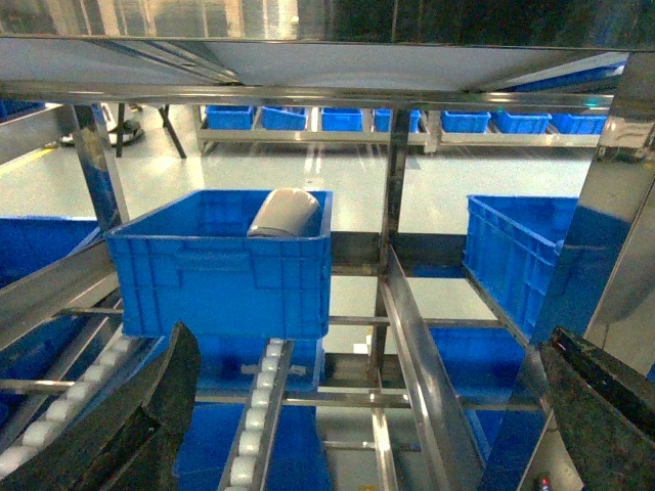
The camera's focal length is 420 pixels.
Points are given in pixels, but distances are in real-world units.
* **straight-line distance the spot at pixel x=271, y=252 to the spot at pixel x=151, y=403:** 51 cm
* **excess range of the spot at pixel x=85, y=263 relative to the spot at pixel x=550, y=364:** 79 cm
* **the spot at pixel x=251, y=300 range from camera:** 61 cm
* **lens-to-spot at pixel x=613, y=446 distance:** 7 cm
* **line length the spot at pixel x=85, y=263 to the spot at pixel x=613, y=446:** 100 cm
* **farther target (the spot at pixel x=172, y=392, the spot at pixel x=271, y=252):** the spot at pixel x=271, y=252
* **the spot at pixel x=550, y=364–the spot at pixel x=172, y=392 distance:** 9 cm
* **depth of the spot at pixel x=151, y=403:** 8 cm
